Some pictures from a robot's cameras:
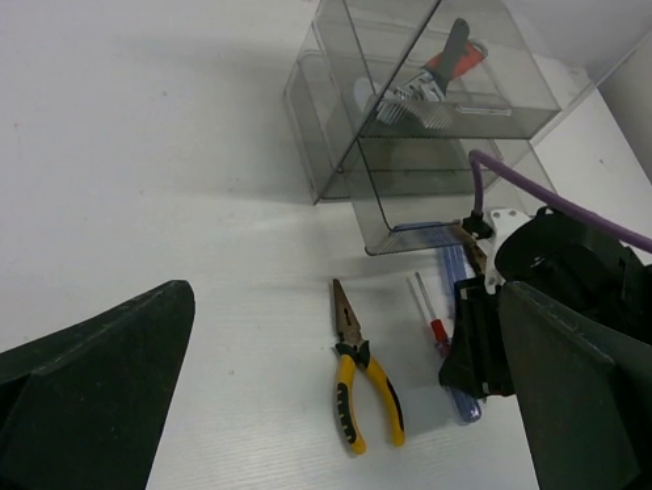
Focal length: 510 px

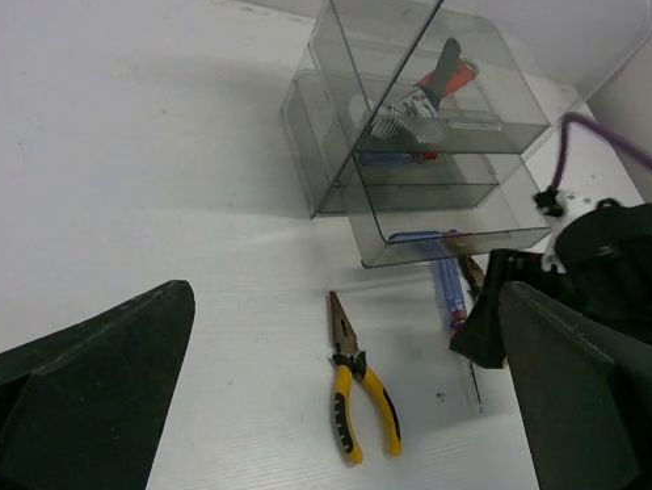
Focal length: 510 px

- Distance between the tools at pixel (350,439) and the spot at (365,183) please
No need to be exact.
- approximately 24cm
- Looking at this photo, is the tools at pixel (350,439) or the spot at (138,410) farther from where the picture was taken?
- the tools at pixel (350,439)
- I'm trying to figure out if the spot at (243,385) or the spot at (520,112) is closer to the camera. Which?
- the spot at (243,385)
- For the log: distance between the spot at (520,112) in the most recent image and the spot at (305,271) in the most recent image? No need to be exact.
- approximately 30cm
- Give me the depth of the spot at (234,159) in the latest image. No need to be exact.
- approximately 57cm
